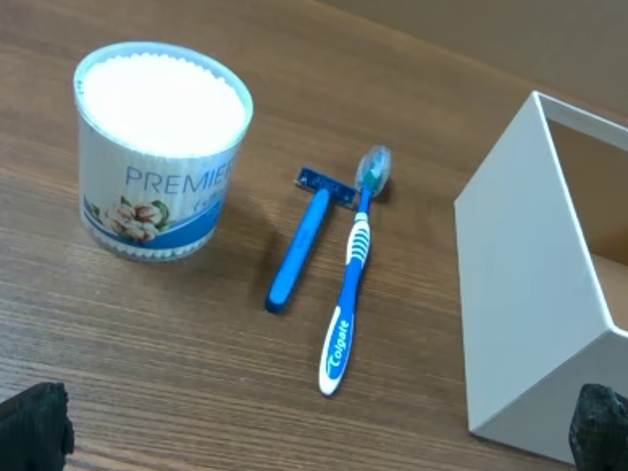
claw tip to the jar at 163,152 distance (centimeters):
15.8
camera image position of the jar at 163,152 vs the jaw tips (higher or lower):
higher
